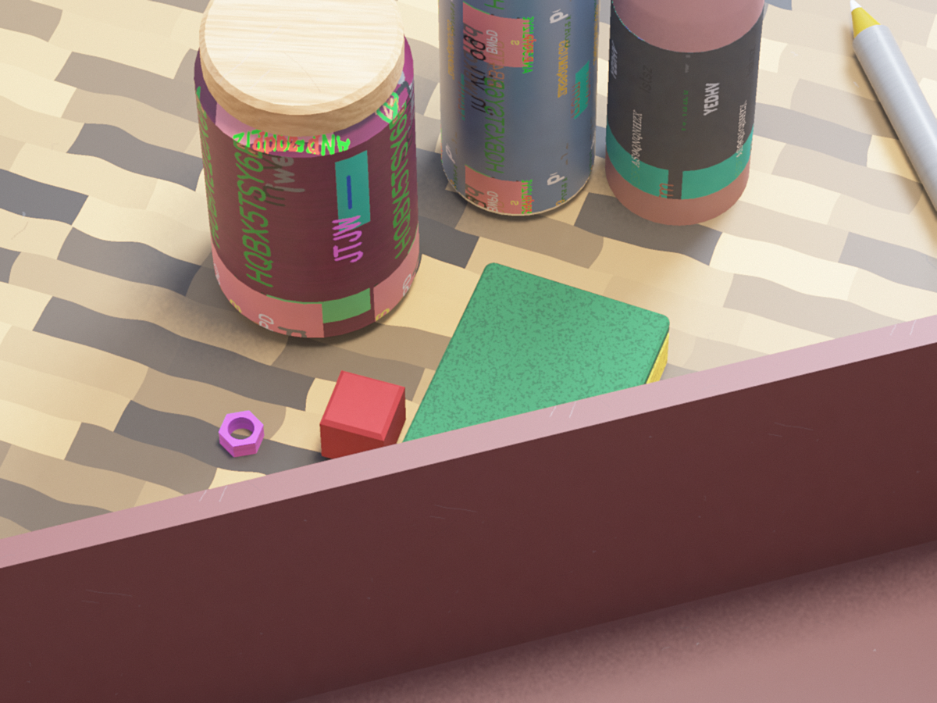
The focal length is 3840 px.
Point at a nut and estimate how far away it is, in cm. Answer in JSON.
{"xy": [237, 423], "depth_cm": 126.5}
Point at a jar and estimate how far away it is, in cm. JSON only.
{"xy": [309, 159], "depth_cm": 120.0}
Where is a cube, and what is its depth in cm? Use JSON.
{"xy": [361, 415], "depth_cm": 124.4}
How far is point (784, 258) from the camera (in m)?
1.305
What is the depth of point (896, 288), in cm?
129.8
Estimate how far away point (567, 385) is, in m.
1.246
